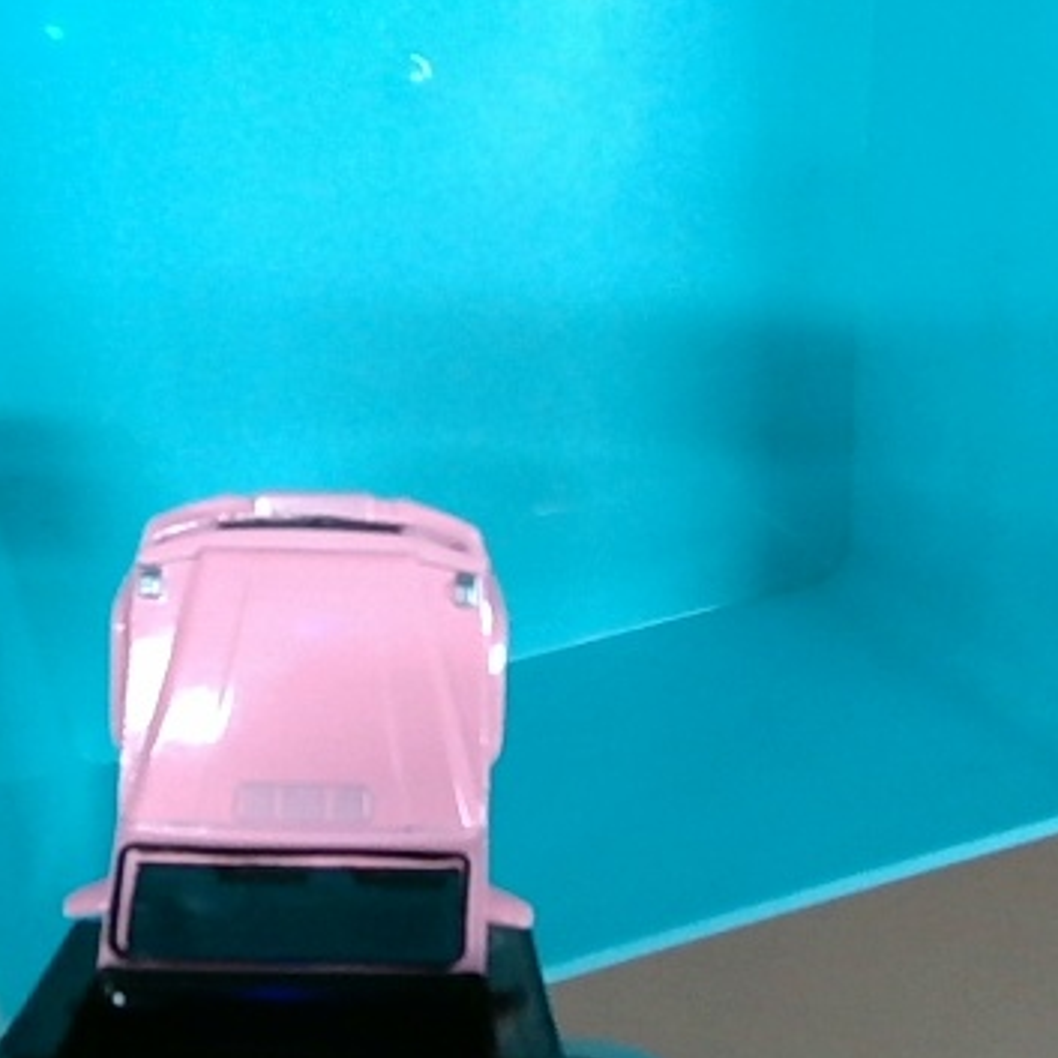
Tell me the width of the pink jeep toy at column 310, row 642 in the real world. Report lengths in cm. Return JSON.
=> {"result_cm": 4.9}
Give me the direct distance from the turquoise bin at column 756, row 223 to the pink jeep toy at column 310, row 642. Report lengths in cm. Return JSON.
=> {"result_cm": 18.3}
